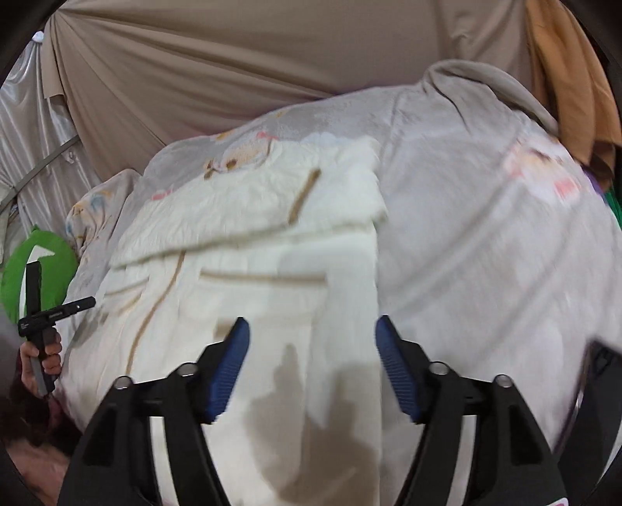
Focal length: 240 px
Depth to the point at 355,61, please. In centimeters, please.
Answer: 46.8 cm
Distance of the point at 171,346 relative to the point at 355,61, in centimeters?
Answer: 72.5 cm
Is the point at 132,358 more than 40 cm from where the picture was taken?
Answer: no
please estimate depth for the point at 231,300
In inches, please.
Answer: 8.8 in
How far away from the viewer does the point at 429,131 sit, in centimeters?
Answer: 36.5 cm
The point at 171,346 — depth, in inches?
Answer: 7.8 in
